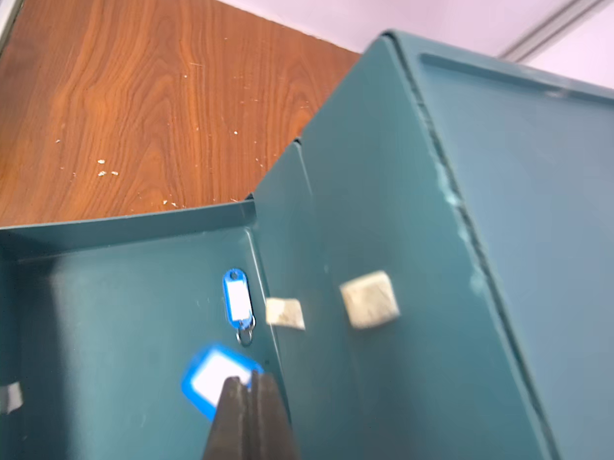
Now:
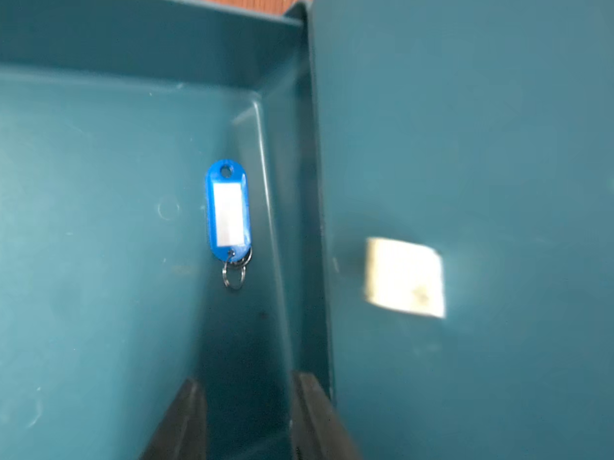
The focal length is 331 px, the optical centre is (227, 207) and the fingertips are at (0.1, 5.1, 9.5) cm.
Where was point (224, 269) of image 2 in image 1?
[237, 334]
